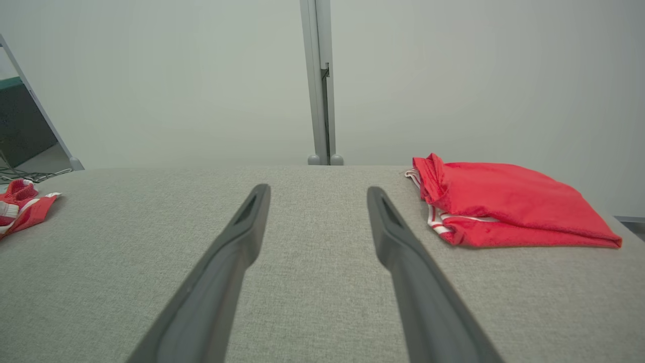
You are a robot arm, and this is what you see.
the point at (452, 181) z distance from camera - 12 inches
distance from camera to the point at (375, 344) - 8 inches
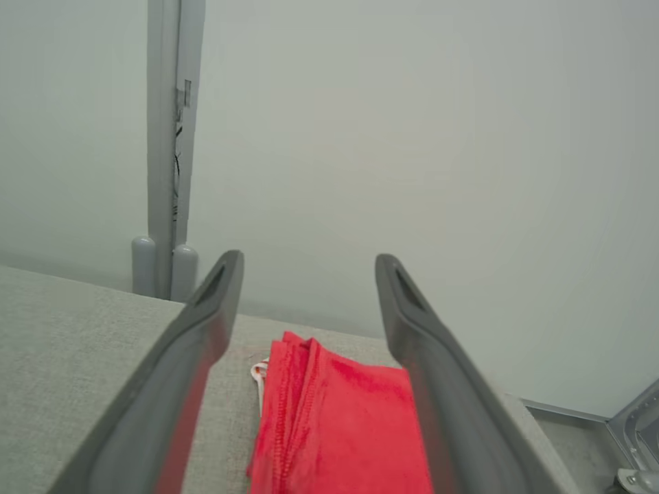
the garment at pixel (342, 426) z distance from camera - 8 inches
distance from camera to the point at (132, 25) - 15 inches
